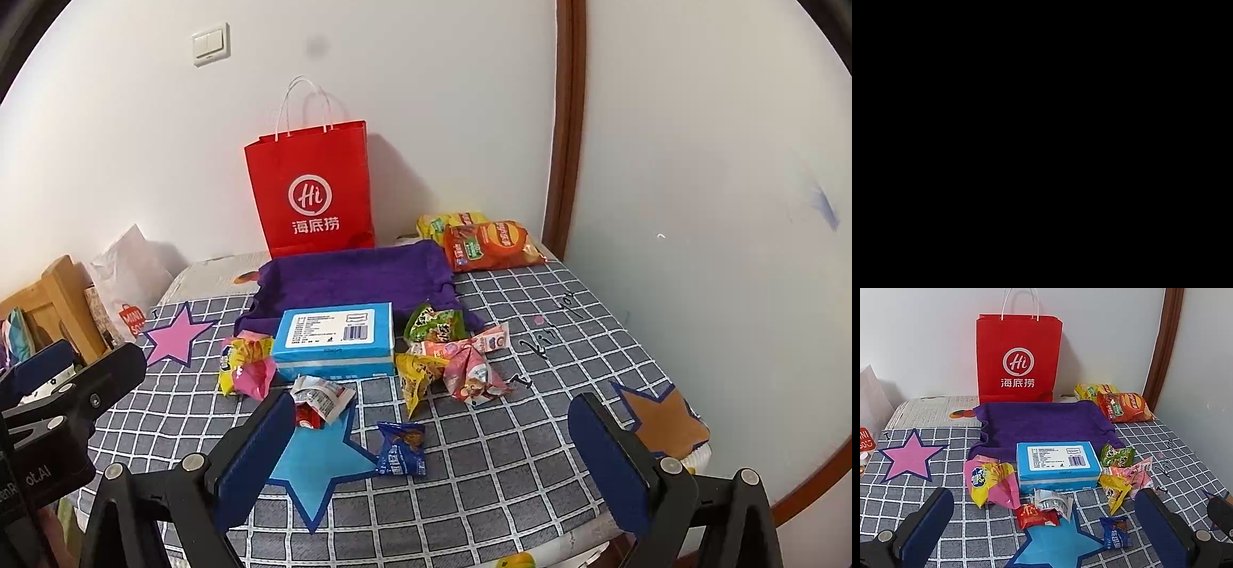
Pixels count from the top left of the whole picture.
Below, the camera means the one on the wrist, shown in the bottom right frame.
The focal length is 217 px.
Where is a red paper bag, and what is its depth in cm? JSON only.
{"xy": [1018, 359], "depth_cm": 56.6}
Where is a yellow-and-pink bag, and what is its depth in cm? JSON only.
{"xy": [992, 482], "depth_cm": 35.2}
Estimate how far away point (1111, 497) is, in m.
0.376
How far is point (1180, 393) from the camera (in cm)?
72.6
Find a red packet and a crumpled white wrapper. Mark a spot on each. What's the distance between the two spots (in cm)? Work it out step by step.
Red packet: at (1036, 516), depth ≈ 33.9 cm
Crumpled white wrapper: at (1054, 502), depth ≈ 34.9 cm
Offset across the image ≈ 3.8 cm
Depth offset = 34.9 - 33.9 = 1.0 cm
Total distance = √(offset across the image² + depth offset²) = √(3.8² + 1.0²) = 3.9 cm
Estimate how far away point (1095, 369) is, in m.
0.781
